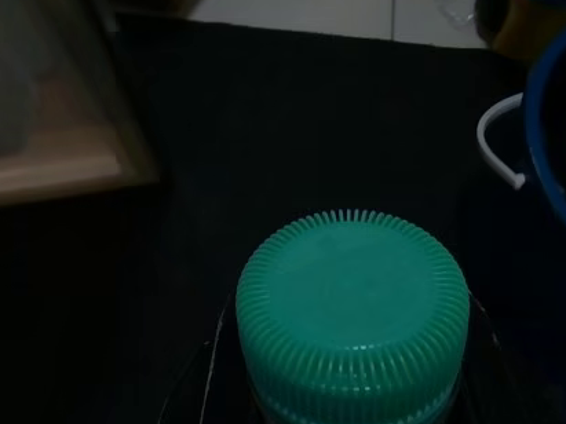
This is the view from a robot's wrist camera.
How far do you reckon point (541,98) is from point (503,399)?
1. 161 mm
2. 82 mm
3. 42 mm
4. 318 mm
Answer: 4
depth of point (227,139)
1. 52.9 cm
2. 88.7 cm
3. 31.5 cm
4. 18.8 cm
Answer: 1
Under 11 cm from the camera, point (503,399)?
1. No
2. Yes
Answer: 2
